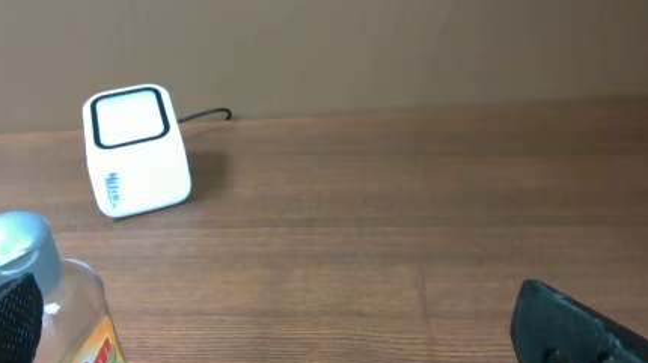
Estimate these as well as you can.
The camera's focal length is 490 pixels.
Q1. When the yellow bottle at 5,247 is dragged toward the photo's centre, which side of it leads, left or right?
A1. Right.

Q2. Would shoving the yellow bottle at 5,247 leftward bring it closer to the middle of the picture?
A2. No.

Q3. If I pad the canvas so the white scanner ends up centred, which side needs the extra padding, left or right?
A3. Left.

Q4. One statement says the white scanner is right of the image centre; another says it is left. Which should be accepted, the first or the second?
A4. The second.

